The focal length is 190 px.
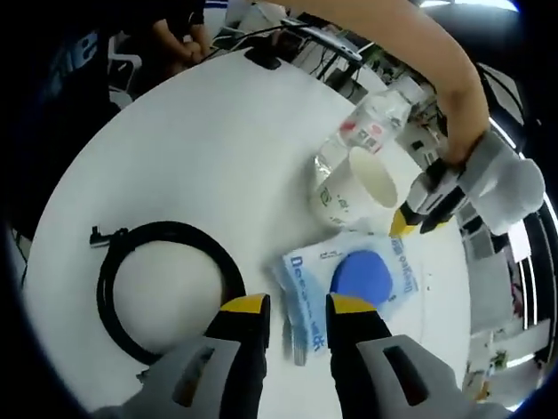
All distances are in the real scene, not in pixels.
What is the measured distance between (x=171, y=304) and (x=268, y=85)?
38.4 centimetres

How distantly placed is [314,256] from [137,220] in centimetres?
16.7

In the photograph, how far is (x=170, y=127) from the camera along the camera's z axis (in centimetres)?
18.3

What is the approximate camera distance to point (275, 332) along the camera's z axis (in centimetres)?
14.0

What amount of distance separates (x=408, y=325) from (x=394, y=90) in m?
0.341

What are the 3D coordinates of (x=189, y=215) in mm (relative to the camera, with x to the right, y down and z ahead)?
(-80, 5, 155)

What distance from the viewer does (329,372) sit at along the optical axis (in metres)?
0.136

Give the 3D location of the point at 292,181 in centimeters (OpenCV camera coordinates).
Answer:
(1.7, -3.5, 22.7)

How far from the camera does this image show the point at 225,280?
5.63 inches

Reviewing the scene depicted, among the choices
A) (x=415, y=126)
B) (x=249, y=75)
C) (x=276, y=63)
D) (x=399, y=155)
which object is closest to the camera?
(x=249, y=75)

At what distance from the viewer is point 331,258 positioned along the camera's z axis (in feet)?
0.593

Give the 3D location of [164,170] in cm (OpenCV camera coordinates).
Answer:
(-11.5, -3.9, 16.0)

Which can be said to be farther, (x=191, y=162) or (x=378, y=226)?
(x=378, y=226)

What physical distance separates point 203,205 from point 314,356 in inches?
6.66

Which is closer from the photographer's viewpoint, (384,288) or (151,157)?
(151,157)

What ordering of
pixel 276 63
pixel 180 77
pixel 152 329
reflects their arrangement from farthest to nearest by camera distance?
1. pixel 276 63
2. pixel 180 77
3. pixel 152 329

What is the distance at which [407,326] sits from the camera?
20.7 centimetres

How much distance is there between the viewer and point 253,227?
0.585ft

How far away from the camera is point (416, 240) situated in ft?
1.046

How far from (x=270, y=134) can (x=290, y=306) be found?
8.45 inches

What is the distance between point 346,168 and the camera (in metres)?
0.157

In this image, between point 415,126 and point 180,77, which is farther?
point 415,126

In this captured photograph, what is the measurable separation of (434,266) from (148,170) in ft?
1.826
